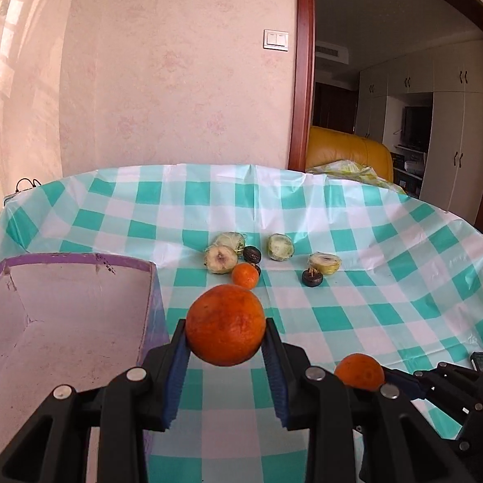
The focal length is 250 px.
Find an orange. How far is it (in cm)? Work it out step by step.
Pixel: (224, 323)
Edge pixels: (225, 284), (225, 366)
Apparent size = 366 - 284 = 82 px
True size ~ 3.6 cm
Distance from the camera = focal length * true size / apparent size = 250 * 3.6 / 82 = 11.0 cm
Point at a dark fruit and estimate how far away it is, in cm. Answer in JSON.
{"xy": [252, 254], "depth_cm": 49.5}
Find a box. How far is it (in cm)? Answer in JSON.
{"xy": [47, 321], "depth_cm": 31.5}
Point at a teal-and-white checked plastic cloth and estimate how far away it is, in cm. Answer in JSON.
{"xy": [414, 297], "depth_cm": 41.4}
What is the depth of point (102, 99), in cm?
76.6
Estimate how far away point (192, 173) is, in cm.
55.1
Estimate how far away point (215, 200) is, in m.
0.552
